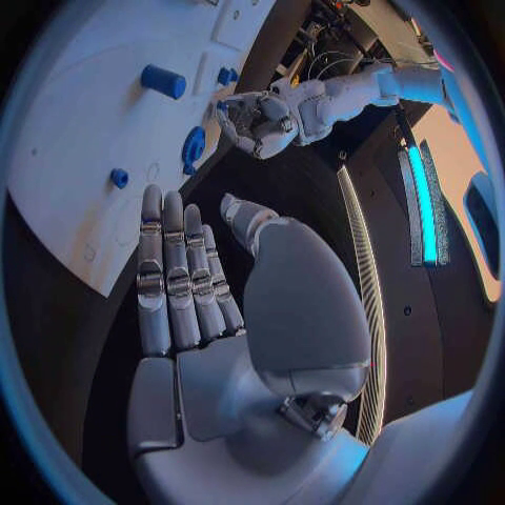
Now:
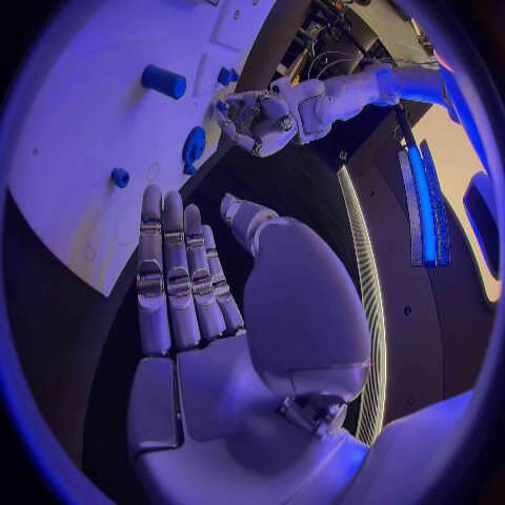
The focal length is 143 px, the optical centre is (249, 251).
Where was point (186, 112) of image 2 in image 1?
[186, 112]
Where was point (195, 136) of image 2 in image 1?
[194, 136]
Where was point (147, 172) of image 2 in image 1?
[147, 172]
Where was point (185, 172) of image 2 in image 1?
[185, 172]
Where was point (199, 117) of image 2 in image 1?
[198, 117]
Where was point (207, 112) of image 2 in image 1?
[207, 112]
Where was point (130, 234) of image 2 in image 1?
[130, 234]
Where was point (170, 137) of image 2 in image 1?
[170, 137]
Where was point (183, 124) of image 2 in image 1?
[183, 125]
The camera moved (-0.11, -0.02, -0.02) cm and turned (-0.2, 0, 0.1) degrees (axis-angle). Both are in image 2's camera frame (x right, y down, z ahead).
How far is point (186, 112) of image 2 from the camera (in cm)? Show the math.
Match in image 1: (186, 112)
Lens distortion: too large to triangulate
Estimated depth ~ 16.0 cm
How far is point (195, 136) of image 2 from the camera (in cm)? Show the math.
Match in image 1: (194, 136)
Lens distortion: too large to triangulate
Estimated depth ~ 21.3 cm
